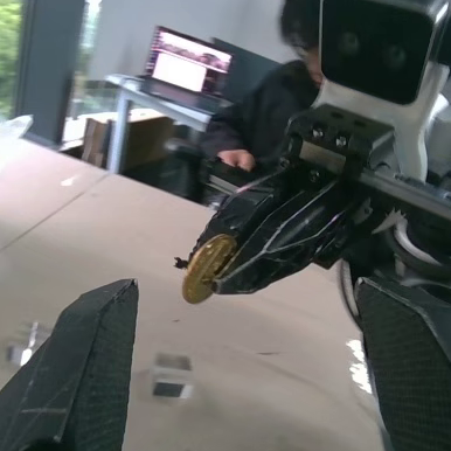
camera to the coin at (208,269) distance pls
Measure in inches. Looks like 5.8 in.
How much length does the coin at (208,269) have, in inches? About 1.0 in.
